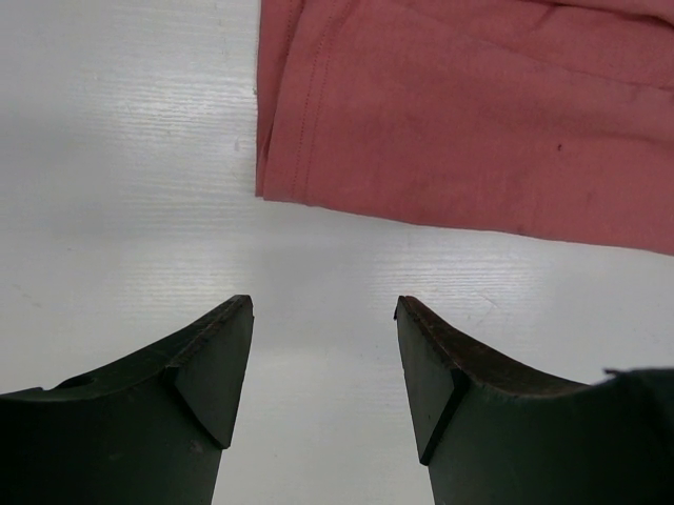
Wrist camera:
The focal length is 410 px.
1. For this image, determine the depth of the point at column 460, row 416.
around 7.3 centimeters
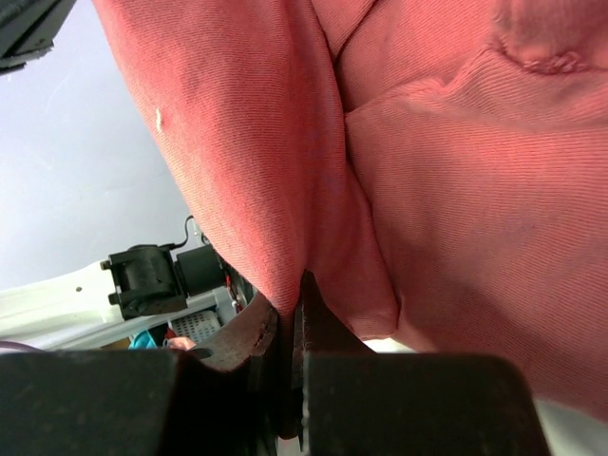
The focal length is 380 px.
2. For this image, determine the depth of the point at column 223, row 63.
around 11.1 centimeters
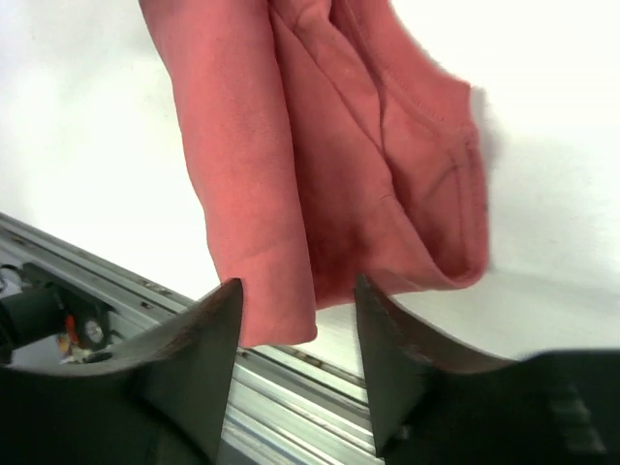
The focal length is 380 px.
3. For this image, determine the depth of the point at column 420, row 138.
around 18.6 centimeters
